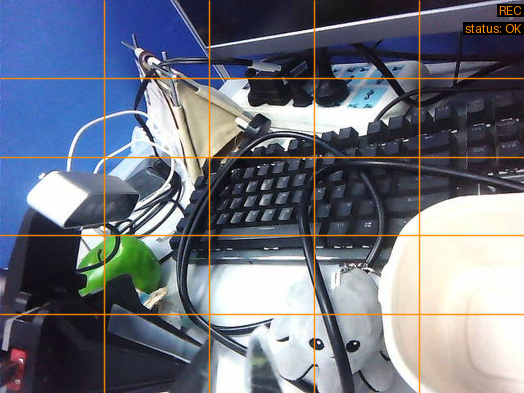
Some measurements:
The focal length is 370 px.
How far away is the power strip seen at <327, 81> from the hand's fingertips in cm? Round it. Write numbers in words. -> Thirty-seven centimetres
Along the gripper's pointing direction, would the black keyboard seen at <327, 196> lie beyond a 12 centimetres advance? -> Yes
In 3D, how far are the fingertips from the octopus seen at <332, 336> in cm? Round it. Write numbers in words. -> Thirteen centimetres
